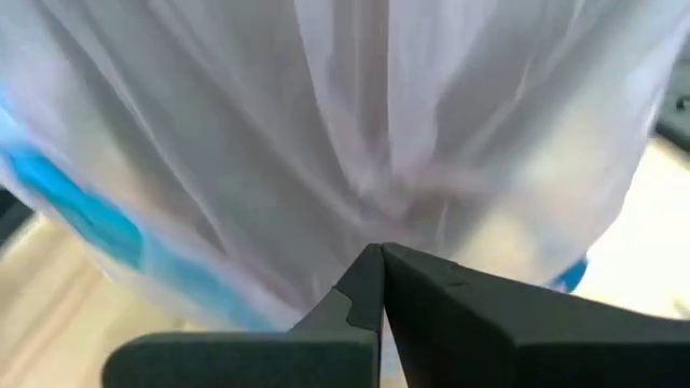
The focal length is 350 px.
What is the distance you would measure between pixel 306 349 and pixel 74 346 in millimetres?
234

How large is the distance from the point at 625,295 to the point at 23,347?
40.4cm

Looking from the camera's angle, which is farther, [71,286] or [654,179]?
[654,179]

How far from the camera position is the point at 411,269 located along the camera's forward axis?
0.257 ft

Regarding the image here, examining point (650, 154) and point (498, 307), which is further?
point (650, 154)

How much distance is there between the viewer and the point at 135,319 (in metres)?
0.214

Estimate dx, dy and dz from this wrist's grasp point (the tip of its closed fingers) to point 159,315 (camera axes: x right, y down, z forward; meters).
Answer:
(-0.128, 0.056, 0.108)

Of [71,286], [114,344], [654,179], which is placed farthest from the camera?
[654,179]

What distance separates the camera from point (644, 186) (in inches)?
15.52

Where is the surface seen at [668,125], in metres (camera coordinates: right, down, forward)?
(0.473, -0.104, 0.506)

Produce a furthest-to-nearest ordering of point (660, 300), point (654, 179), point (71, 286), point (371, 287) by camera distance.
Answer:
point (654, 179) > point (660, 300) > point (71, 286) > point (371, 287)

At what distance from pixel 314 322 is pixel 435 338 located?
21mm

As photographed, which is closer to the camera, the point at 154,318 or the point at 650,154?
the point at 154,318

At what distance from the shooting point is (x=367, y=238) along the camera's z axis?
0.142 meters

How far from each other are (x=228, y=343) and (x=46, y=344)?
238mm

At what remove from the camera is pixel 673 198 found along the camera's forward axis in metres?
0.381

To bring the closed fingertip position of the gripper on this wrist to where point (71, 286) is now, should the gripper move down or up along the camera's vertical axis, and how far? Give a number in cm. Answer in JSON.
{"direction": "down", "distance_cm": 4.1}

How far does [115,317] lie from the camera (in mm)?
214

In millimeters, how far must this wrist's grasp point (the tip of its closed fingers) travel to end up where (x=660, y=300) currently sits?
286

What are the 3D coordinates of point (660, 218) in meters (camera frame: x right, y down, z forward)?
(0.319, 0.022, 0.350)

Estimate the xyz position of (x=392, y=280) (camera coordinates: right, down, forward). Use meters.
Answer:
(0.011, 0.019, 0.078)

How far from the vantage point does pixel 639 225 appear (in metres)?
0.338

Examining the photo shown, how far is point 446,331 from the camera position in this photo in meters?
0.057

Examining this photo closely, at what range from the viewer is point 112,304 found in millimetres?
220

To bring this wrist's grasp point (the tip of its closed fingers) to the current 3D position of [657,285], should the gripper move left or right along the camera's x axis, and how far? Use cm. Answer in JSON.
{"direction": "right", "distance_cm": 24.0}

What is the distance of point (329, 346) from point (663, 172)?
0.556 m
